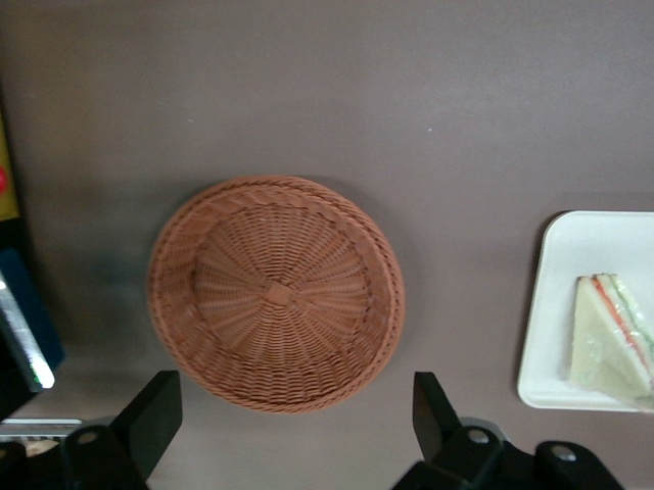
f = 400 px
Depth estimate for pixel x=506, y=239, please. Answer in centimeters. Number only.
46.4

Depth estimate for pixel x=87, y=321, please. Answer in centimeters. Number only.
52.8

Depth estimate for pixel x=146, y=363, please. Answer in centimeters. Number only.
54.3

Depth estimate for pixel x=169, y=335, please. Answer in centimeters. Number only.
46.7

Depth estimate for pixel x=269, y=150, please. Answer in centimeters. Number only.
44.9

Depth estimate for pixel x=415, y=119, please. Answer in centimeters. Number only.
43.1

